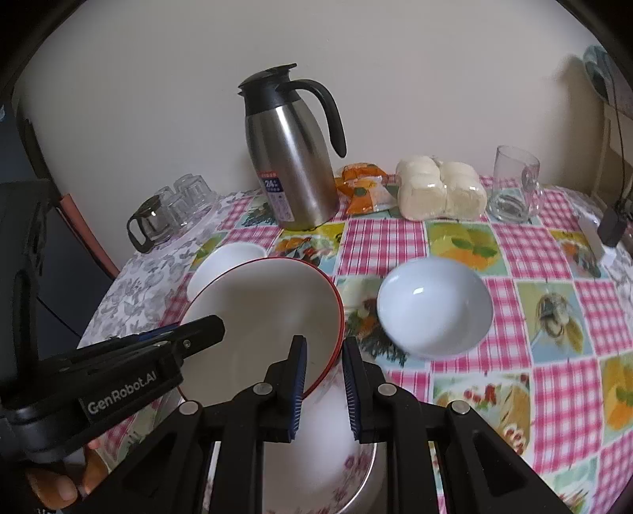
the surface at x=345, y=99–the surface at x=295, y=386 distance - 0.52 meters
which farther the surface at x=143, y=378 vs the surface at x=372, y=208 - the surface at x=372, y=208
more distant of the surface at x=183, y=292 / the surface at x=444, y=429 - the surface at x=183, y=292
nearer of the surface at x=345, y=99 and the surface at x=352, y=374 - the surface at x=352, y=374
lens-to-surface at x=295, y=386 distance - 0.08 meters
